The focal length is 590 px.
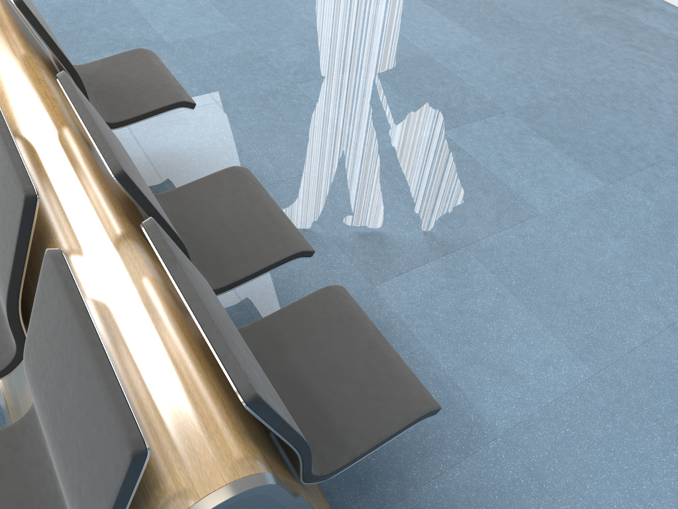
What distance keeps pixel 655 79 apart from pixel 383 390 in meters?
3.42

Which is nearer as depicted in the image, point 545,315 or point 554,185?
point 545,315

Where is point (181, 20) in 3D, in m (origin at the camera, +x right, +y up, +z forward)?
(-1.01, 1.51, 3.79)

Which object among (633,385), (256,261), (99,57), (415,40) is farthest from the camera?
(415,40)

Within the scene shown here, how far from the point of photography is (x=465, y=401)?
6.64ft

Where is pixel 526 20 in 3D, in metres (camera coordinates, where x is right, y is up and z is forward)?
(1.39, 1.72, 4.34)

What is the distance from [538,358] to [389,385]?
871 mm

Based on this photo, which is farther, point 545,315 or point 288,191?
point 288,191

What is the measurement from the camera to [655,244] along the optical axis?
270 cm

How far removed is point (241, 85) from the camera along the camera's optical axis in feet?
10.8

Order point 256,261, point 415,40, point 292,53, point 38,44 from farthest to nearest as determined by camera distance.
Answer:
point 415,40, point 292,53, point 38,44, point 256,261

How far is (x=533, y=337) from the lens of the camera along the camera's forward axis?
7.39 ft

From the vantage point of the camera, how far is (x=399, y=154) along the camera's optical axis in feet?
7.54

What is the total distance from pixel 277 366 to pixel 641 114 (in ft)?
9.85

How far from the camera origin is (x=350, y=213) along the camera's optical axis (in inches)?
98.6

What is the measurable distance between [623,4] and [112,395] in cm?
517

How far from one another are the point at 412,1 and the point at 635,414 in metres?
3.40

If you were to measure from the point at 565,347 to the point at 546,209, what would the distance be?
821mm

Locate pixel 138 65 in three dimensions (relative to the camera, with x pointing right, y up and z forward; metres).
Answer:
(-0.88, 0.83, 2.57)

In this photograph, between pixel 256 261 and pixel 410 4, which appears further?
pixel 410 4

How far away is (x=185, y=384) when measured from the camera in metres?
1.08

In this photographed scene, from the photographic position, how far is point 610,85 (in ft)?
12.3

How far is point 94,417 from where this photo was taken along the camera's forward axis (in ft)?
3.19
